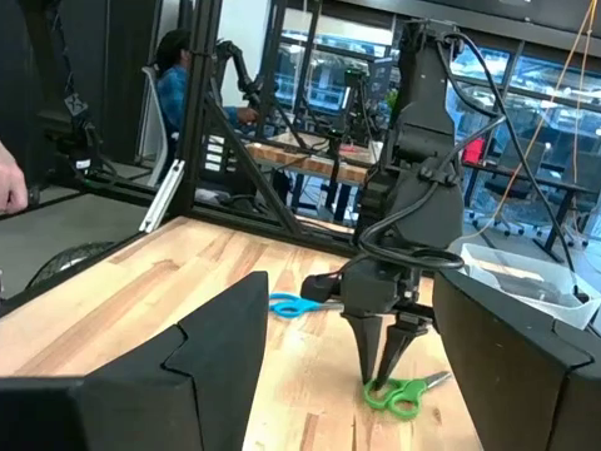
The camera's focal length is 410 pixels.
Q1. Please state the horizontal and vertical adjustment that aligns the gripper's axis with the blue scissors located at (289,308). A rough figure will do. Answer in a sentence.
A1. For the TCP to aim directly at the blue scissors located at (289,308), the required in-plane correction is 2 inches to the left and 9 inches down.

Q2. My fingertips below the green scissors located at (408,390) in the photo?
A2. No.

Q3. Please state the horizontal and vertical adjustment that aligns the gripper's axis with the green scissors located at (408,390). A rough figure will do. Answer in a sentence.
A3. For the TCP to aim directly at the green scissors located at (408,390), the required in-plane correction is 3 inches to the right and 10 inches down.

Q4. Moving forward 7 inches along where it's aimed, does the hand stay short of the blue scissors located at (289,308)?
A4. yes

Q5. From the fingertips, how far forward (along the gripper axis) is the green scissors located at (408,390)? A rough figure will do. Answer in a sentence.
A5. Measured along the approach axis, the fingertips are short of the green scissors located at (408,390) by 10 inches.

